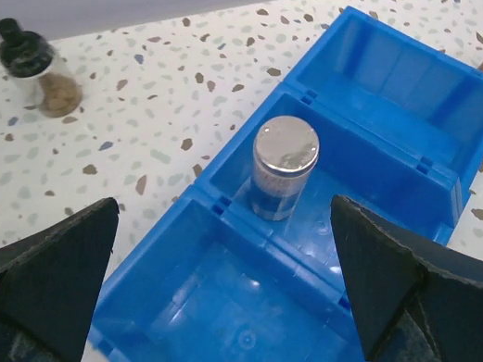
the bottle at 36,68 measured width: 0.059 m.
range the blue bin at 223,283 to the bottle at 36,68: 0.338 m.
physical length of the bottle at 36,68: 0.143 m.
